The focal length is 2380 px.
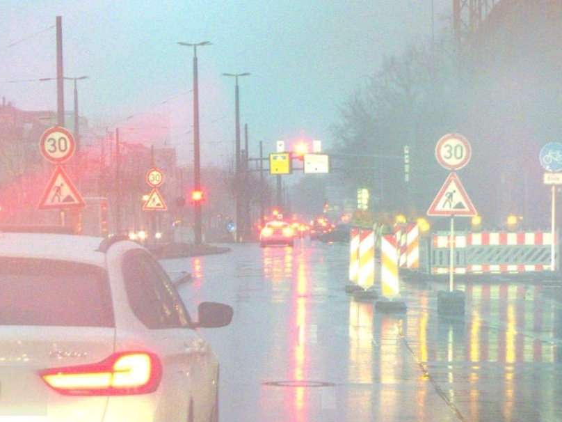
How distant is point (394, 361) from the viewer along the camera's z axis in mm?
44679

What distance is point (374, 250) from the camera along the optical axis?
155 feet

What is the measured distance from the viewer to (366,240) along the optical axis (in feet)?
155

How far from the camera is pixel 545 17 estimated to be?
3950 centimetres

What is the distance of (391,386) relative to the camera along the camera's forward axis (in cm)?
4465

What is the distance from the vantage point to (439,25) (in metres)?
39.7

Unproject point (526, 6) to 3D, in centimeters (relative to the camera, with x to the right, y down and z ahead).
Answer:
(501, -415, 4876)

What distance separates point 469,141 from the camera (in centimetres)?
3964

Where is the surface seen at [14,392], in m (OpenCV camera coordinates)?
(-1.08, 0.73, 9.64)

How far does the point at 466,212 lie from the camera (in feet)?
161

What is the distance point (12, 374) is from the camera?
9.66 meters

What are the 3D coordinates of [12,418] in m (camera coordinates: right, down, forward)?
(-1.09, 0.83, 9.65)
